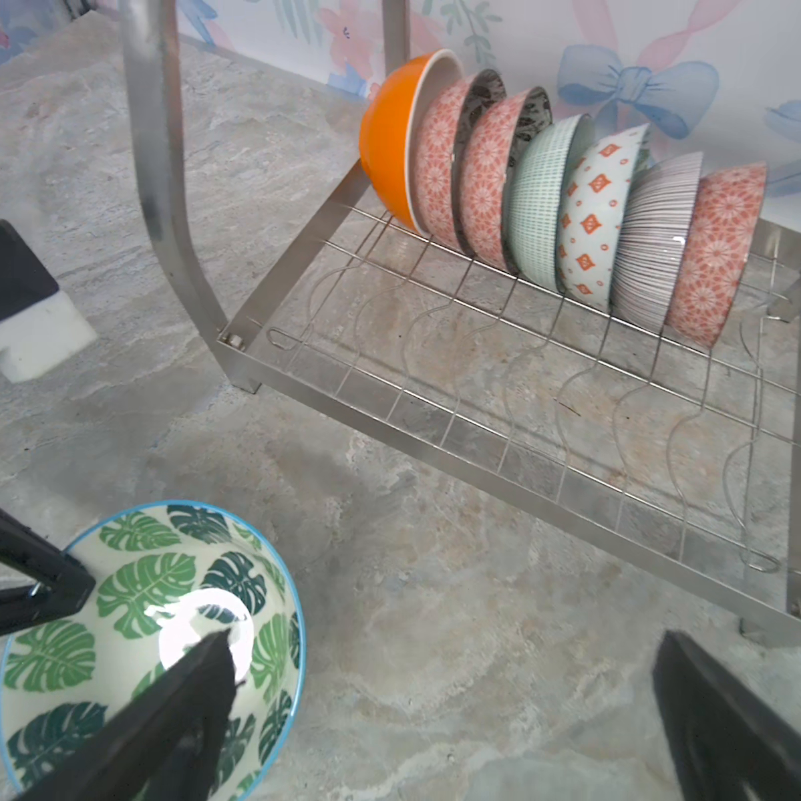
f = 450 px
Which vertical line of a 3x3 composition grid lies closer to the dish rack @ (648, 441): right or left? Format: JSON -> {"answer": "right"}
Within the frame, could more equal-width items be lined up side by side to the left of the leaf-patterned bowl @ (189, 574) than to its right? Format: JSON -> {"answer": "no"}
